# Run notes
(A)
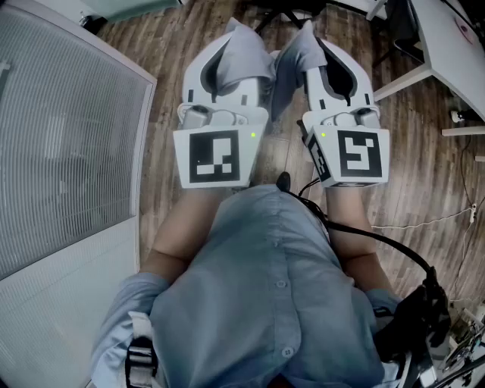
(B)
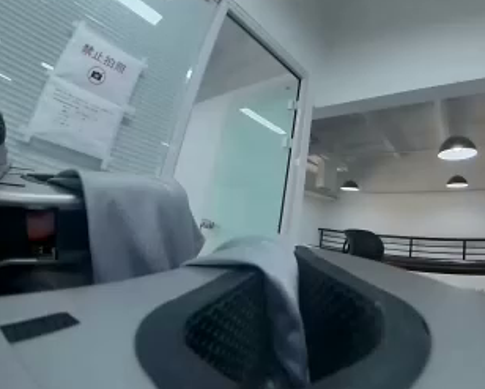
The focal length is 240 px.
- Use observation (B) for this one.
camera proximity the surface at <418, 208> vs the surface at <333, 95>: the surface at <333, 95>
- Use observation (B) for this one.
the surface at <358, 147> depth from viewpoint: 5.7m
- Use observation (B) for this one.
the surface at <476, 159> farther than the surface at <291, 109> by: 2.6m
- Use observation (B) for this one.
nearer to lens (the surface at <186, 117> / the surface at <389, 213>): the surface at <186, 117>
